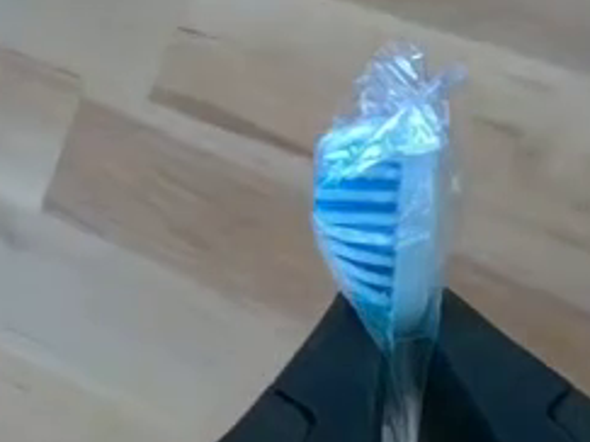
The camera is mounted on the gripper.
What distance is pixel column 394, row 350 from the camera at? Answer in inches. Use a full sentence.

The distance between the lens and pixel column 394, row 350 is 3.5 in.

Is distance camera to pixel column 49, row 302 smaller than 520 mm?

yes

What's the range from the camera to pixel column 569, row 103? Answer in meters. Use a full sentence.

From the lens, pixel column 569, row 103 is about 0.204 m away.

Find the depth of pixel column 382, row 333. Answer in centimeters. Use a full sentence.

The camera is separated from pixel column 382, row 333 by 8.9 cm.

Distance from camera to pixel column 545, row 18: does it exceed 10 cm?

yes

